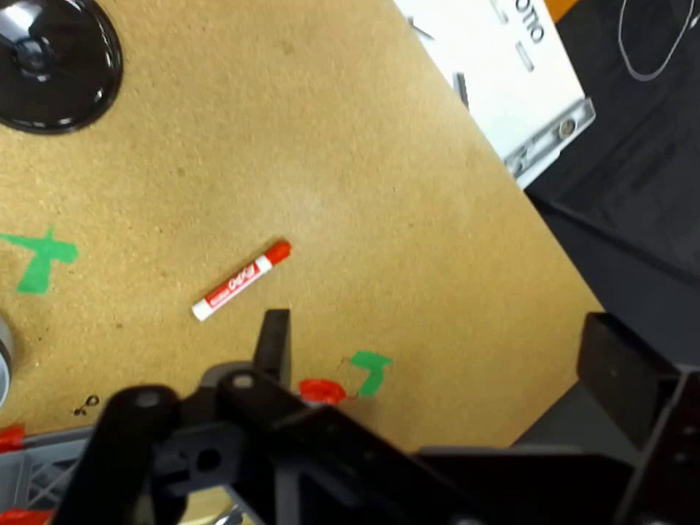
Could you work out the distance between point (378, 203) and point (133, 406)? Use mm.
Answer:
506 millimeters
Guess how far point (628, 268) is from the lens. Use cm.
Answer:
90.1 centimeters
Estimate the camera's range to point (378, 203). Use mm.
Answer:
595 millimeters
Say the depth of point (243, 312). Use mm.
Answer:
586 millimeters
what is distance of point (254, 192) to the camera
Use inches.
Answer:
20.9 inches
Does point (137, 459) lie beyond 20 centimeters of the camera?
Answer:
no
